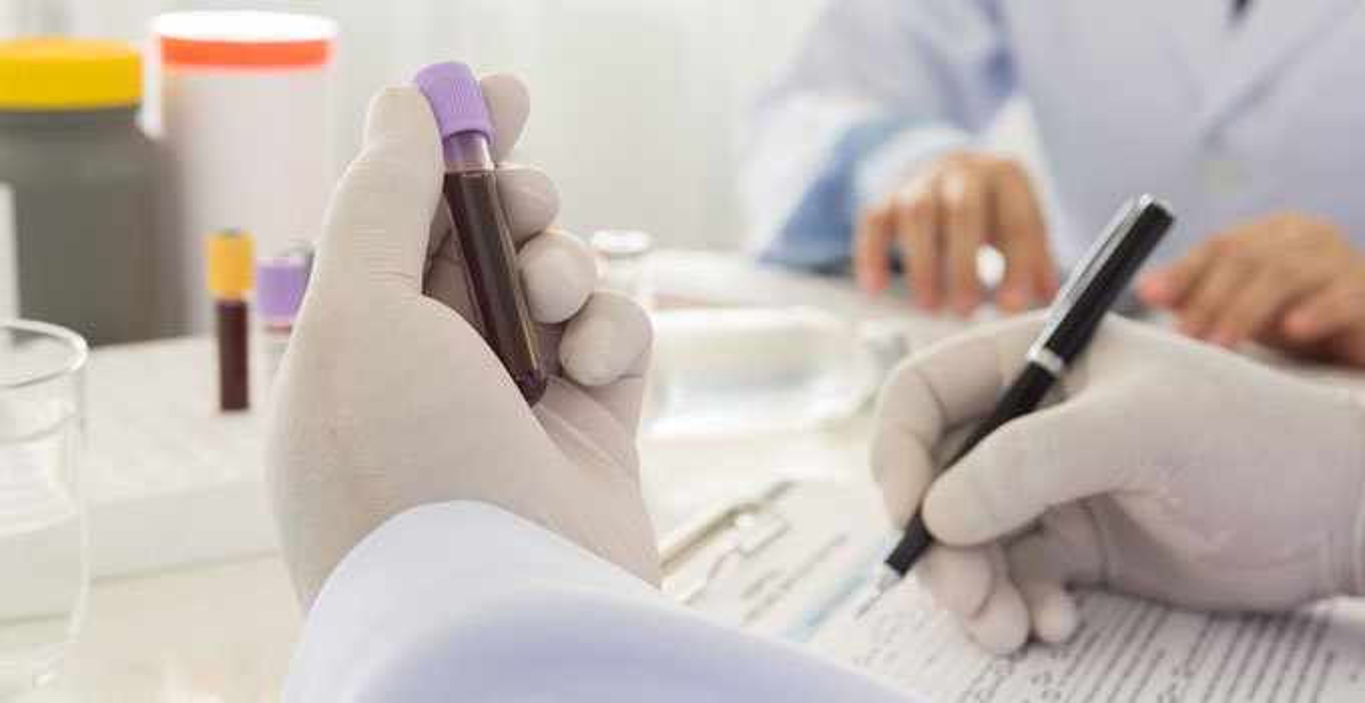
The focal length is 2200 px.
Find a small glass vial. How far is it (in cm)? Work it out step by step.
Pixel: (231, 312)
Endpoints: (227, 229), (235, 410)
Apparent span = √((235 − 227)² + (410 − 229)²) = 181 px
Actual span ≈ 6.9 cm
Depth = focal length × actual span / apparent span = 2200 × 6.9 / 181 = 83.9 cm
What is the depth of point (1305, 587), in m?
0.691
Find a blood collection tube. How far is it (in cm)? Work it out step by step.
Pixel: (480, 221)
Endpoints: (444, 61), (528, 402)
Apparent span = √((528 − 444)² + (402 − 61)²) = 351 px
Actual span ≈ 9.4 cm
Depth = focal length × actual span / apparent span = 2200 × 9.4 / 351 = 58.9 cm
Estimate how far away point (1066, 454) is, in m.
0.665
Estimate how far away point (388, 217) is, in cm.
57.2
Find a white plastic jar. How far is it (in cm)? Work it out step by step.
Pixel: (241, 129)
Endpoints: (201, 330), (249, 13)
Apparent span = √((249 − 201)² + (330 − 13)²) = 321 px
Actual span ≈ 14.0 cm
Depth = focal length × actual span / apparent span = 2200 × 14.0 / 321 = 96.0 cm
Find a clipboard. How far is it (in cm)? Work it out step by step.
Pixel: (777, 555)
Endpoints: (663, 587), (888, 523)
Apparent span = √((888 − 663)² + (587 − 523)²) = 234 px
Actual span ≈ 7.7 cm
Depth = focal length × actual span / apparent span = 2200 × 7.7 / 234 = 72.4 cm
